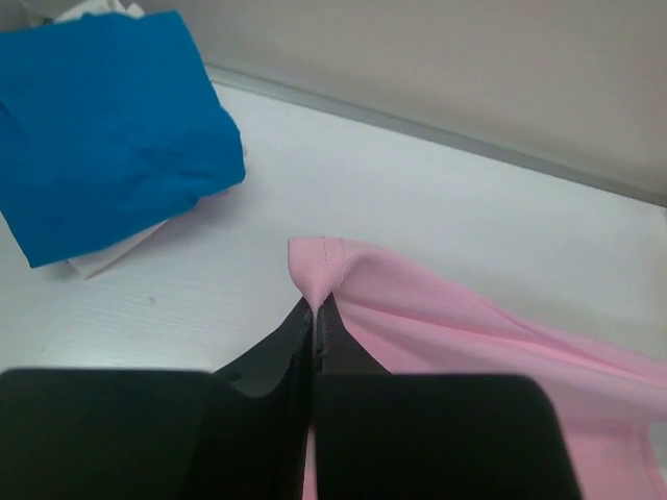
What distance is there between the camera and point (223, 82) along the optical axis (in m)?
0.514

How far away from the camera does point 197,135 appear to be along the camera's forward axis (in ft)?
1.142

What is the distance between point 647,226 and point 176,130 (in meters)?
0.706

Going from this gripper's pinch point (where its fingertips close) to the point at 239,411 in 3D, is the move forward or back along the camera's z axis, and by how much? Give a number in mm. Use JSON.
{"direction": "back", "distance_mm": 106}

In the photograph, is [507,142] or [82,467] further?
[507,142]

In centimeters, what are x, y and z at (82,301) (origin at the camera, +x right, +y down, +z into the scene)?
(-22.9, 4.4, 37.1)

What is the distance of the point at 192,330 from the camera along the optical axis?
0.389 metres

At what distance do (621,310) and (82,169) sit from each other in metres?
0.661

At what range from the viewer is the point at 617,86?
19.90 inches

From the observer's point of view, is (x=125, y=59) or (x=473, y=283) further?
(x=473, y=283)

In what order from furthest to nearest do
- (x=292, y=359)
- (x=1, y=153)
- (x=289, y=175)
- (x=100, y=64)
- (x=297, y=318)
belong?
(x=289, y=175)
(x=100, y=64)
(x=1, y=153)
(x=297, y=318)
(x=292, y=359)

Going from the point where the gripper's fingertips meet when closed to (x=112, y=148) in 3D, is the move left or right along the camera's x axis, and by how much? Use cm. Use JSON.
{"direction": "left", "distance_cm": 17.0}

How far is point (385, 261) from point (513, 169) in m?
0.529

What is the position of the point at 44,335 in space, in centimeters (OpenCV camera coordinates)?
(-25.2, 7.1, 35.2)

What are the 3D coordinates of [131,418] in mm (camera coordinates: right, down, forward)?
(-16, 13, 32)

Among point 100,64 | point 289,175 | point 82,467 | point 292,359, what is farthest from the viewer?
point 289,175

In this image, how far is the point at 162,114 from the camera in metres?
0.341

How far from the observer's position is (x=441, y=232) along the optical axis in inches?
20.45

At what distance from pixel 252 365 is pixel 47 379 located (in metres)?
0.051

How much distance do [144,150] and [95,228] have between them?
75 mm

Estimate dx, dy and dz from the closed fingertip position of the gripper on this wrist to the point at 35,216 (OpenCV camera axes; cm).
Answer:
(-22.1, -4.5, 15.9)

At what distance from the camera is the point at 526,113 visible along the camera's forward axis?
55.9 centimetres

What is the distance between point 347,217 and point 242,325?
0.177m

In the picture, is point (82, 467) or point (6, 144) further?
point (6, 144)

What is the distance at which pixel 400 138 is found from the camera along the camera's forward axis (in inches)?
22.03

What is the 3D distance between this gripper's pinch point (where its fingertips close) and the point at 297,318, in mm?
33

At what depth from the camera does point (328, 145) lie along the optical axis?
51.9 cm
